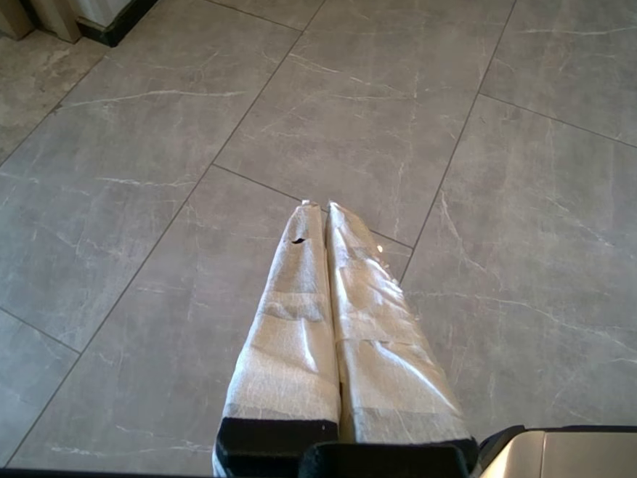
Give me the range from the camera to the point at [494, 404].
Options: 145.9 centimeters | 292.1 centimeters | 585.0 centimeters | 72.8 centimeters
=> 72.8 centimeters
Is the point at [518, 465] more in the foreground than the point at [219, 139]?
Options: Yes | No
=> Yes
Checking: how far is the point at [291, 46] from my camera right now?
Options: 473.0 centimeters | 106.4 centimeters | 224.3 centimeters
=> 106.4 centimeters
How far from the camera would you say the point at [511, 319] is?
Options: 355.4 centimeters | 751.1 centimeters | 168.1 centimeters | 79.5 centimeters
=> 79.5 centimeters
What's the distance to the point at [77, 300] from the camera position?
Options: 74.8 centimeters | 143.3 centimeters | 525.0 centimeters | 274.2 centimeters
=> 74.8 centimeters
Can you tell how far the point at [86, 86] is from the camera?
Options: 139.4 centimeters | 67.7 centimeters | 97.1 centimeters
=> 97.1 centimeters
